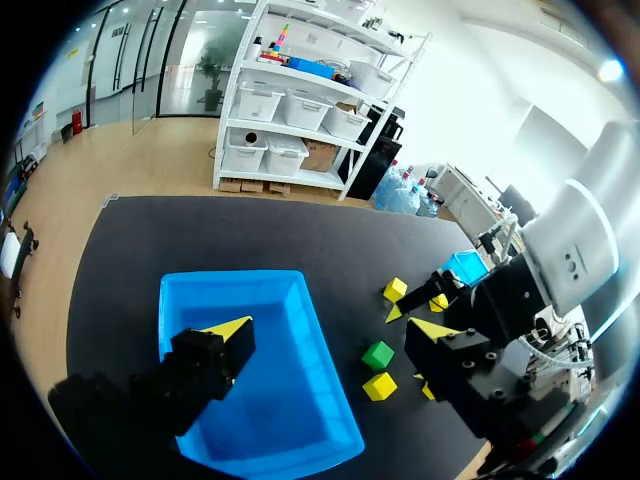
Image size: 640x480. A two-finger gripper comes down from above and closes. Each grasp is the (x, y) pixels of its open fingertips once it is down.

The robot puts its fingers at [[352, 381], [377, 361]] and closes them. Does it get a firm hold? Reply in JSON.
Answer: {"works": false, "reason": "misses"}

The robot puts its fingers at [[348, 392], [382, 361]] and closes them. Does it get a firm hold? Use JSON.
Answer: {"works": false, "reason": "slips"}

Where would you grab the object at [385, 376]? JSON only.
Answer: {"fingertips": [[366, 371], [386, 401]]}

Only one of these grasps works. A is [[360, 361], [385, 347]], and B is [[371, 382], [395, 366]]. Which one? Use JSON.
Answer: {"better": "A", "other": "slips"}

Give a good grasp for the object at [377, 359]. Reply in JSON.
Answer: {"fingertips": [[361, 346], [386, 367]]}

